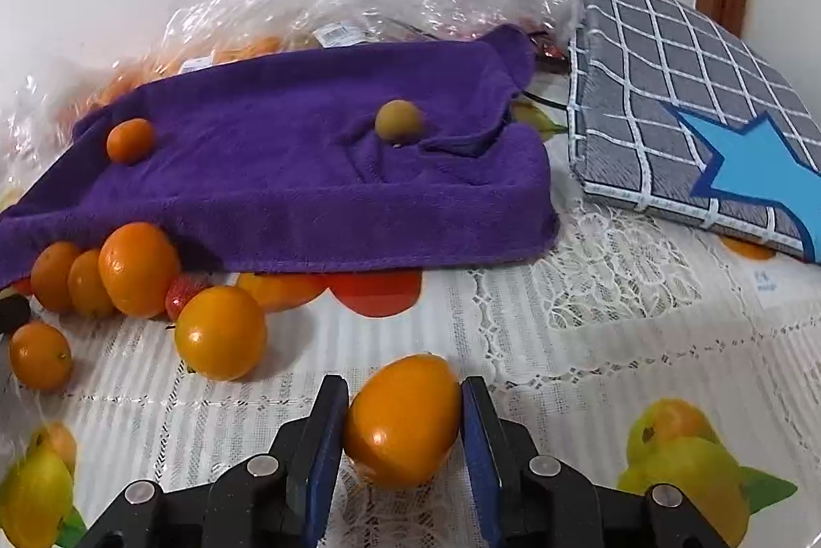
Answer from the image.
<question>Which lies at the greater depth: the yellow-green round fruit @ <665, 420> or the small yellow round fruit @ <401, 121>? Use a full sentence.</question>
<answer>Between the yellow-green round fruit @ <665, 420> and the small yellow round fruit @ <401, 121>, the one lying at greater depth is the small yellow round fruit.</answer>
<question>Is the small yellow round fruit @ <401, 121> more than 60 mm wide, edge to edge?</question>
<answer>no</answer>
